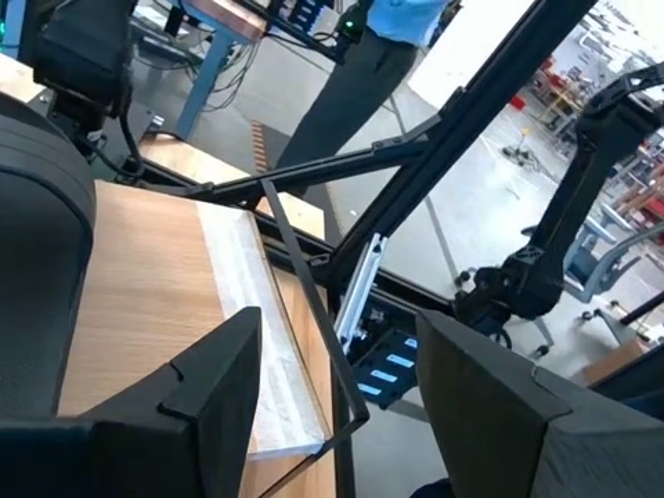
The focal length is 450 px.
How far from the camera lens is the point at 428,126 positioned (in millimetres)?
481

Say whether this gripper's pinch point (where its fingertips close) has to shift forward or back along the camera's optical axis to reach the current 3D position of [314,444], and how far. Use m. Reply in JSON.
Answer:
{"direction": "forward", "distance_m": 0.150}

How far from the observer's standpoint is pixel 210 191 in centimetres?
50.5

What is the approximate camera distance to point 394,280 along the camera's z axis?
2.169ft

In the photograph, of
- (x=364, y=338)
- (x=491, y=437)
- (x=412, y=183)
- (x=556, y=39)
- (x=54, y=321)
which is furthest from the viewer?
(x=364, y=338)

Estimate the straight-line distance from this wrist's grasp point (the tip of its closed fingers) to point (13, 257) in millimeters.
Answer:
186

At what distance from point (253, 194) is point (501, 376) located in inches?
17.32

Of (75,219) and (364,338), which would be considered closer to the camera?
(75,219)

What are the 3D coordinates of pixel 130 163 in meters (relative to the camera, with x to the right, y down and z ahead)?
(-0.245, -0.103, 0.529)

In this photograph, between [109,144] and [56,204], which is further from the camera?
[109,144]

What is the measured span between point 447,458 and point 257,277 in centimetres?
25.4

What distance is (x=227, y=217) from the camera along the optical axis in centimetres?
36.1

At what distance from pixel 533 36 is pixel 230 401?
450mm

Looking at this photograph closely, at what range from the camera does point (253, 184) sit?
487mm

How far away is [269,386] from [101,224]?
15.2 cm

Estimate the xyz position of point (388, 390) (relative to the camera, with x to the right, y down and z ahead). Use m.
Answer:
(0.087, 0.223, 0.708)

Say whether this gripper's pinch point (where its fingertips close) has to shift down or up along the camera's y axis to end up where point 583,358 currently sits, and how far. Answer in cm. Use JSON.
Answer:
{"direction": "down", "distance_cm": 69.6}

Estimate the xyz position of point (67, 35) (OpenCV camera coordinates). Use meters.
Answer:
(-0.258, -0.208, 0.419)

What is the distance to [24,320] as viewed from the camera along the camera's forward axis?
192 millimetres

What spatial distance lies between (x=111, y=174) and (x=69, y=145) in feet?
0.941

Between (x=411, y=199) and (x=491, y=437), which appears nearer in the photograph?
(x=491, y=437)

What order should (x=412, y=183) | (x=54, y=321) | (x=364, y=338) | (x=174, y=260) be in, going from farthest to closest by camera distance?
1. (x=364, y=338)
2. (x=412, y=183)
3. (x=174, y=260)
4. (x=54, y=321)

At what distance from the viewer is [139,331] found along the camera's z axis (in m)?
0.253

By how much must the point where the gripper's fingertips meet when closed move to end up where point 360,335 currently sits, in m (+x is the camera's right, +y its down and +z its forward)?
(0.035, 0.101, 0.522)

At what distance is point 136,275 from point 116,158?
31.0cm

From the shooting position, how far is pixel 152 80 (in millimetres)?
2142

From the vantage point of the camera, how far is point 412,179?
510 millimetres
